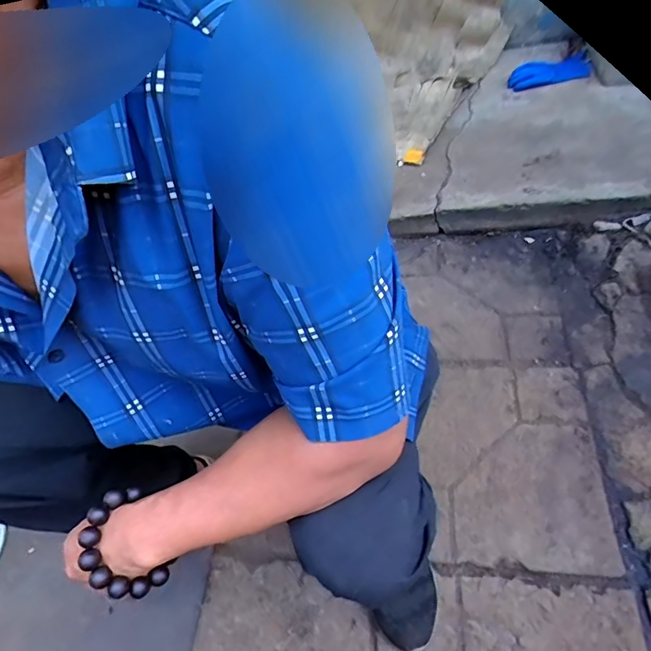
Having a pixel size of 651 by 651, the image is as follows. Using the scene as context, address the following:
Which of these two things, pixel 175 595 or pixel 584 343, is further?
pixel 584 343

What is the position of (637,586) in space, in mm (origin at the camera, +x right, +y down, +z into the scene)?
(494, 413, 743)

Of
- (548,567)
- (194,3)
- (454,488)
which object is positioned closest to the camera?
(194,3)

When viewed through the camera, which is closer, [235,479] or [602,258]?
[235,479]

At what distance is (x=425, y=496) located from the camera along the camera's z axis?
1.483ft

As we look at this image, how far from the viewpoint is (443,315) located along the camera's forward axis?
1130 mm

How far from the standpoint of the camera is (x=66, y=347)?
365 millimetres

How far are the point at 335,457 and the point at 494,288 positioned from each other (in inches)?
35.50

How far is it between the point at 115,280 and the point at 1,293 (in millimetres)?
86

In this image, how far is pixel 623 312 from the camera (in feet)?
3.420

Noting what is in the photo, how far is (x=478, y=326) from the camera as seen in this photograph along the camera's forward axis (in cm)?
108.0

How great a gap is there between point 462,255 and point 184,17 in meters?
1.108

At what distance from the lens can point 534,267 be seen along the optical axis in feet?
3.875

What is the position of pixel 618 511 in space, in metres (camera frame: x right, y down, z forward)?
(0.502, 0.319, 0.804)

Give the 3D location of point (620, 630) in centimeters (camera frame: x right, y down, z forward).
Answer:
(44.8, 46.4, 71.3)

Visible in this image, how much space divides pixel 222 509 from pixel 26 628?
777 millimetres

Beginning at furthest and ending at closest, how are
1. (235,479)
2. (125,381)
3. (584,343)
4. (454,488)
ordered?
1. (584,343)
2. (454,488)
3. (125,381)
4. (235,479)

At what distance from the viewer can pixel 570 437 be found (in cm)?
89.3

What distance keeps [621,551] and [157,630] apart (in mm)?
798

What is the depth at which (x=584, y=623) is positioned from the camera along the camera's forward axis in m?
0.725

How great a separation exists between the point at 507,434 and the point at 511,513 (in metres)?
0.153

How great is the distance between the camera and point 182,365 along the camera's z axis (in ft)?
1.240
